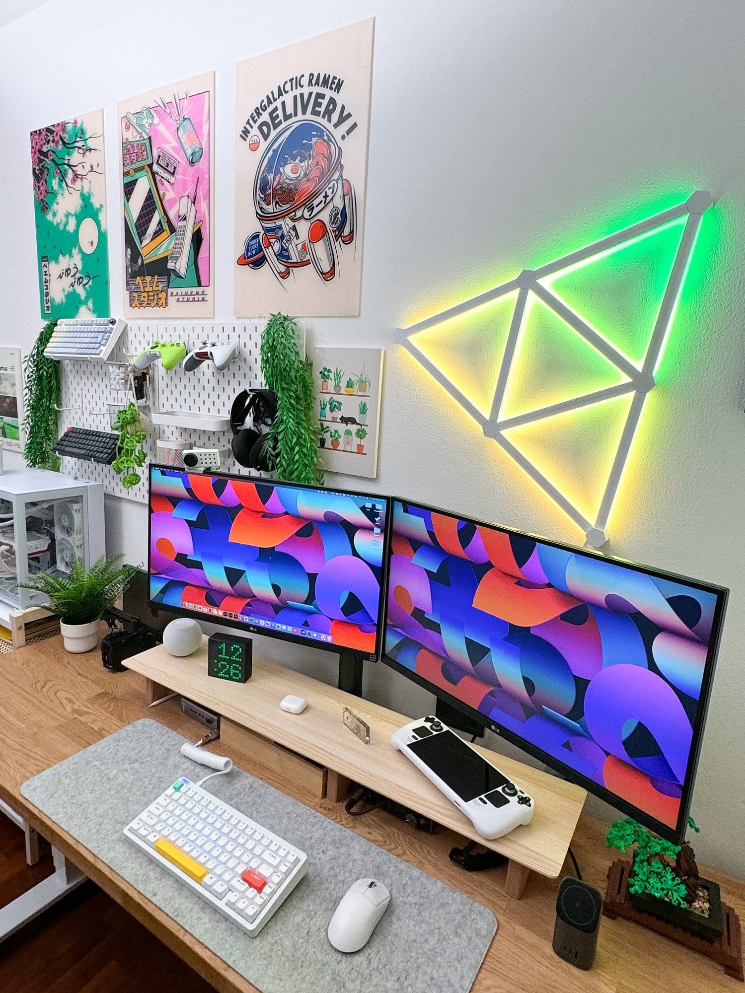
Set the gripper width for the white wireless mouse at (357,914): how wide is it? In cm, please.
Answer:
Best guess: 5.7 centimetres.
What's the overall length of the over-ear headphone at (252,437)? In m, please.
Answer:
It's about 0.167 metres long.
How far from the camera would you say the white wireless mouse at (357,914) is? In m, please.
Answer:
Its depth is about 0.895 metres.
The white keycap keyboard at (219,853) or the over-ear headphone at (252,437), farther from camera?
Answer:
Probably the over-ear headphone.
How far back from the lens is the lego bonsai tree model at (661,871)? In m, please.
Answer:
Somewhere near 0.960 metres.
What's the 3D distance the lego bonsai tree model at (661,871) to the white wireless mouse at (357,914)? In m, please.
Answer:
The distance is about 0.433 metres.
